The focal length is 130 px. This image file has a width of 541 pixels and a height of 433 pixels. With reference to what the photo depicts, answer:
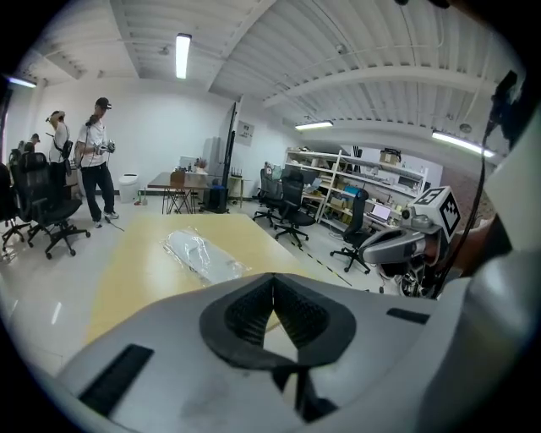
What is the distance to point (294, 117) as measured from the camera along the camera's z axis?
3.540 metres

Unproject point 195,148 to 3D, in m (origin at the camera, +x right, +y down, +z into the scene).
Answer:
(-1.879, -1.595, 2.707)

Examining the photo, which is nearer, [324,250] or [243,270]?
[243,270]

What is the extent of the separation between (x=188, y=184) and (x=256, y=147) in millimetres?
2844

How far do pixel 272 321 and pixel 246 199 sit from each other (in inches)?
149.58

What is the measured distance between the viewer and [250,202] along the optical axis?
3.849 metres

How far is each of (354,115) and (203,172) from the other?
3751 mm

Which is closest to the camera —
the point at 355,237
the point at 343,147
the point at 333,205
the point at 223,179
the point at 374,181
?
the point at 355,237

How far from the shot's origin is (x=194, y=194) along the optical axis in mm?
3125

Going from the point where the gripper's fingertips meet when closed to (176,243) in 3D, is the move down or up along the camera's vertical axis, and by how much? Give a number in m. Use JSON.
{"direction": "down", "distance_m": 0.057}

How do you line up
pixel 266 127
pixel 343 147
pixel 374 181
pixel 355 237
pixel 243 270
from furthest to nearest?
pixel 343 147
pixel 266 127
pixel 374 181
pixel 355 237
pixel 243 270

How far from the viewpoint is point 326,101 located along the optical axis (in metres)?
2.287

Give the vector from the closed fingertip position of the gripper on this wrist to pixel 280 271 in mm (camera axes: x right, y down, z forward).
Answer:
(20, 140, 283)

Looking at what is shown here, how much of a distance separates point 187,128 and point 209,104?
841 millimetres

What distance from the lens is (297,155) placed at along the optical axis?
445.8 centimetres

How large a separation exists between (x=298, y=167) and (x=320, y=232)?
2.528 meters

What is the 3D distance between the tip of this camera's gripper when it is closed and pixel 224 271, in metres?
0.291

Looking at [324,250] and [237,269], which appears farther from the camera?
[324,250]

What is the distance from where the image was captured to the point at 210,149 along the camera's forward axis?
250.8 cm

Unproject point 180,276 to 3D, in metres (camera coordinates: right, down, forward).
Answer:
(-0.239, 0.169, 0.273)

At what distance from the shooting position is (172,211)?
6.721 feet

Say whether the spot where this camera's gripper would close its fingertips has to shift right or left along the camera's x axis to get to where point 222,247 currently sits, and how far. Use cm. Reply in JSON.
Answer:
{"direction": "left", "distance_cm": 18.7}

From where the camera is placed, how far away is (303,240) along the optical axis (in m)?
2.302

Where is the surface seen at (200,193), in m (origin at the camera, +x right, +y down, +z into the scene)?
(-1.795, -0.493, 2.987)

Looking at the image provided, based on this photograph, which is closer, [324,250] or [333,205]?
[324,250]

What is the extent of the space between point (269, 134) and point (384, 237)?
4244 mm

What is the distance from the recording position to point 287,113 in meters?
3.405
